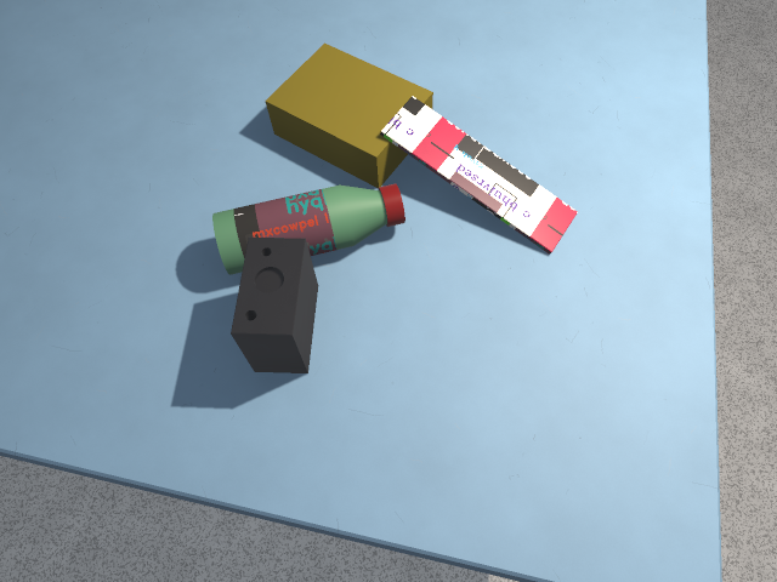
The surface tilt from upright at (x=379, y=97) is 90 degrees.
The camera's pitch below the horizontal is 61 degrees.
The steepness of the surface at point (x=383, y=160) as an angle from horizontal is 90 degrees.
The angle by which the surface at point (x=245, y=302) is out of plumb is 90 degrees.
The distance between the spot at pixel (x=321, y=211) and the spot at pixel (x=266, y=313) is 94 mm.
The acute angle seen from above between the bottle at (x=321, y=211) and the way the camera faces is 79 degrees.
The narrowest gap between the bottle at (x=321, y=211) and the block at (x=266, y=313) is 5 mm.
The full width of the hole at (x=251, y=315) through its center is 7 mm.
